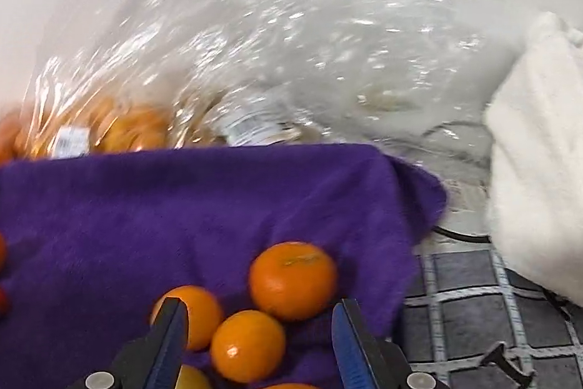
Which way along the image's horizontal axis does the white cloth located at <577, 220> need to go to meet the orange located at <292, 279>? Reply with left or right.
left

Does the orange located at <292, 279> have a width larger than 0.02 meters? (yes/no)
yes

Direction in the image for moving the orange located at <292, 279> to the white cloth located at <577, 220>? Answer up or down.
up

